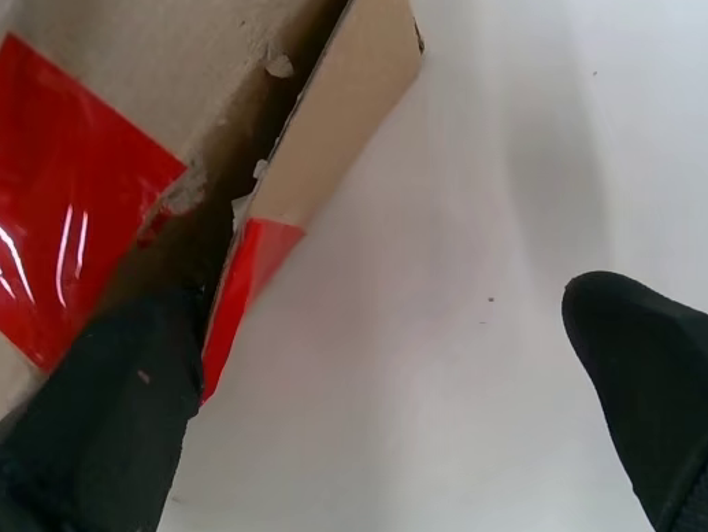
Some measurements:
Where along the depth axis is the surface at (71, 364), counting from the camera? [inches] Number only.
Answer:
2.6
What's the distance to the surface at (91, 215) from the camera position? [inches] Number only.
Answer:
3.5
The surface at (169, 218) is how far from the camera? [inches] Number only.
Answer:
3.7
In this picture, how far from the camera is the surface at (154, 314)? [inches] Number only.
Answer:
3.1
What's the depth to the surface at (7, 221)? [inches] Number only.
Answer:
3.6
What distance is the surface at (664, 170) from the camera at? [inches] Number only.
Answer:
5.2
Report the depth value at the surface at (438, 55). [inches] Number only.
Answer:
6.0
